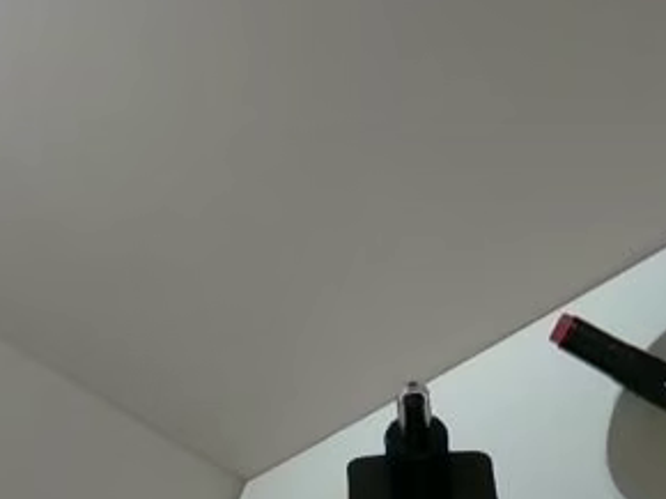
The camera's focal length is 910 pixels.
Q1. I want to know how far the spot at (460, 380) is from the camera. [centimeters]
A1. roughly 73.7 cm

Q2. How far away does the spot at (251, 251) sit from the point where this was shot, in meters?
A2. roughly 0.744 m

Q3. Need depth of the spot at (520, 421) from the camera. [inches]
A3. roughly 24.8 in

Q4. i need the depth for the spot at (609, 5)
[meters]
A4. roughly 0.483 m

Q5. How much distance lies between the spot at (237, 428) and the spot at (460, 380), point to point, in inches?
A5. roughly 13.0 in

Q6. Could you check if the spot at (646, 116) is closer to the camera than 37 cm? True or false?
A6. false

